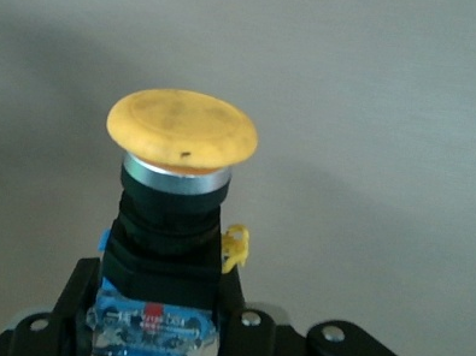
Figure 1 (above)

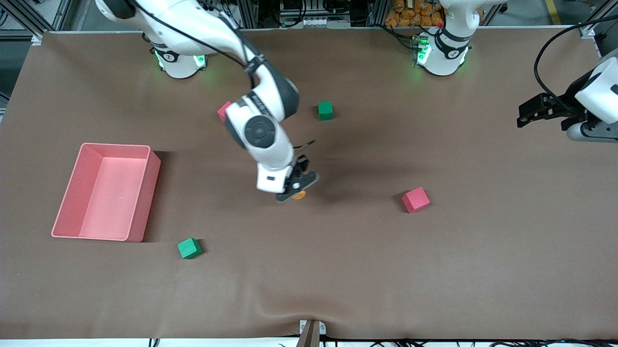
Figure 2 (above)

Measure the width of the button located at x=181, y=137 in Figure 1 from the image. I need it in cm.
4.1 centimetres
